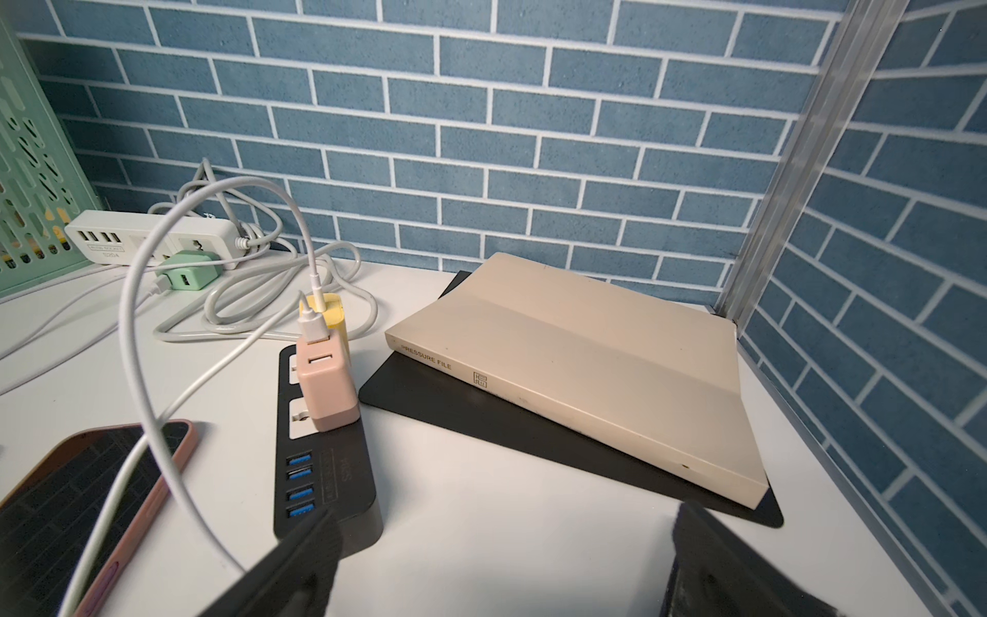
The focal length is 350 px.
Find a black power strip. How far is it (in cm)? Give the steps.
Location: (324, 474)
Edges: (276, 449), (368, 453)
Size in pixels = √((368 − 276)² + (453 − 449)²) = 92 px
True size ≈ 5.4 cm
Depth = focal length × true size ÷ size in pixels = 350 × 5.4 ÷ 92 = 20.5 cm
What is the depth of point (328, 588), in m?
0.087
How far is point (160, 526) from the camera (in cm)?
19.5
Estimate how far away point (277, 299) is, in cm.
39.6
